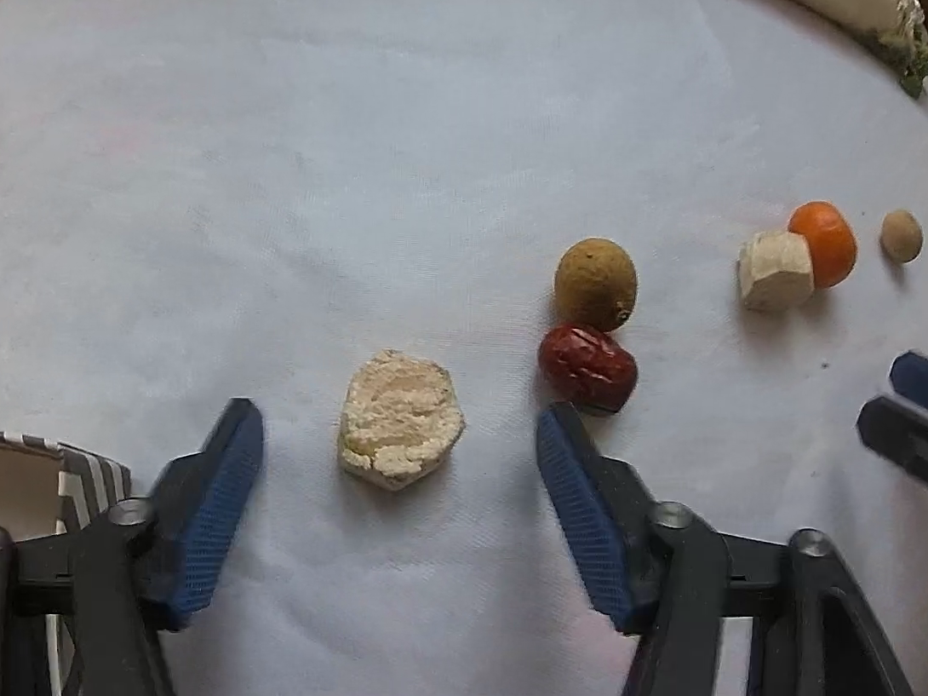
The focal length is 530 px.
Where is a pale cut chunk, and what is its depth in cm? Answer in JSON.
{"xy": [398, 424], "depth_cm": 11.4}
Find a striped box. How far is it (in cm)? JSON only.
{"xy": [86, 480], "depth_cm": 9.1}
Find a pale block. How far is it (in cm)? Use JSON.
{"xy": [776, 269], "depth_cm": 13.1}
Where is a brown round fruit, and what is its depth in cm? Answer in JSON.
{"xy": [594, 271], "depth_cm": 12.7}
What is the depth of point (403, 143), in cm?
16.4
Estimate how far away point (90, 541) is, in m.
0.065
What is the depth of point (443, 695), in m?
0.100
